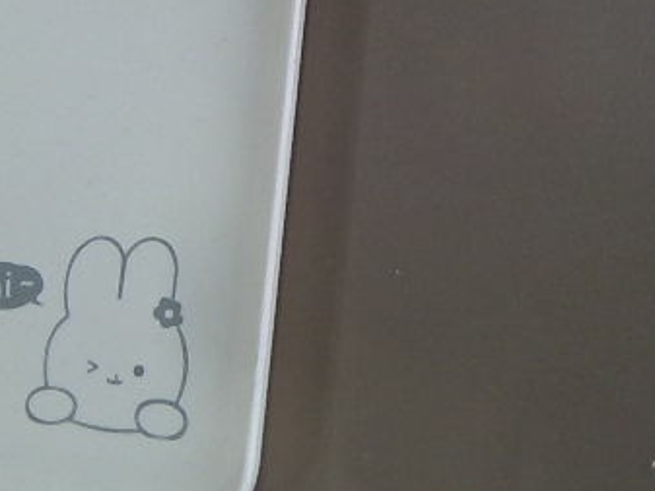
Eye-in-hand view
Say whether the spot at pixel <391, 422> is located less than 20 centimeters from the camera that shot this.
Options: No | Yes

No

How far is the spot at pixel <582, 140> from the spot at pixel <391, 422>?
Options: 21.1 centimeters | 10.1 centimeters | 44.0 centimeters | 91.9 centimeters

10.1 centimeters

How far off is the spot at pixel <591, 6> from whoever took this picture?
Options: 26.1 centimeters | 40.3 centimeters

26.1 centimeters

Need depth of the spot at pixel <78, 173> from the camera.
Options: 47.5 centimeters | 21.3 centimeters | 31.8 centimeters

31.8 centimeters

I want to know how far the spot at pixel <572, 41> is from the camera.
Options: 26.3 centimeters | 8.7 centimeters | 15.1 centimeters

26.3 centimeters

